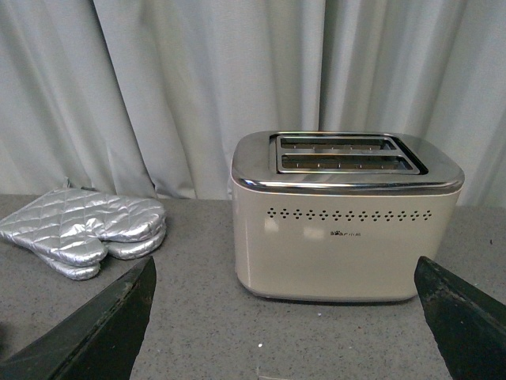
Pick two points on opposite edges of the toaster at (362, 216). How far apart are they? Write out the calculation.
Actual size: about 23.1 cm
Edges: (233, 215), (449, 218)
Size in pixels = sqrt((449 - 233)^2 + (218 - 215)^2) = 216 px
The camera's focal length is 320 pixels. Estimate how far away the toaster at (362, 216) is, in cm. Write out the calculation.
Depth = focal length * actual size / size in pixels = 320 * 23.1 / 216 = 34.2 cm
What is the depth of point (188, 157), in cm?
60.4
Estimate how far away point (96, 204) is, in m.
0.54
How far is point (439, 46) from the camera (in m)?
0.48
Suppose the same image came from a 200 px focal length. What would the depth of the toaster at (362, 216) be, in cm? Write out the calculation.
Depth = focal length * actual size / size in pixels = 200 * 23.1 / 216 = 21.4 cm
